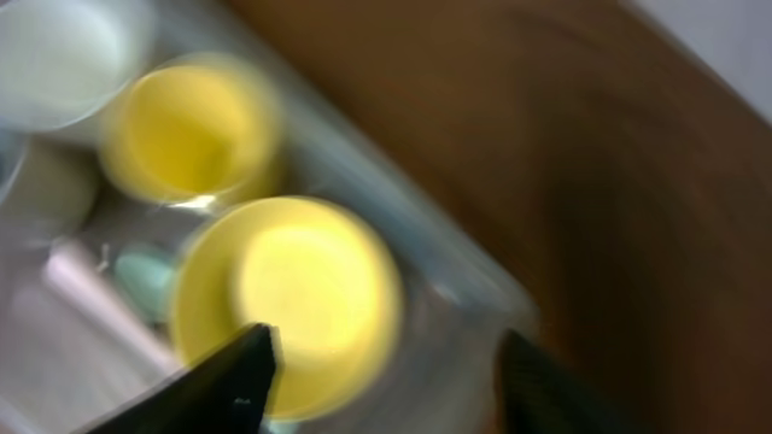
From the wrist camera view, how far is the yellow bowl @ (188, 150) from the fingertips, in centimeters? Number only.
18.6
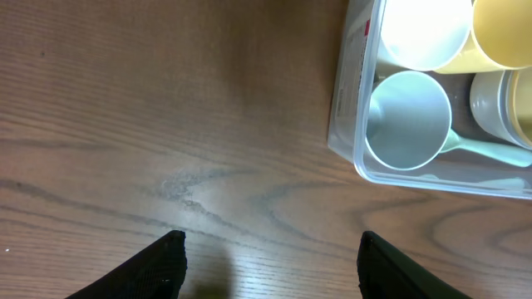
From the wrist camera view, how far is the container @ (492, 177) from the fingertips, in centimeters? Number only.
35.7
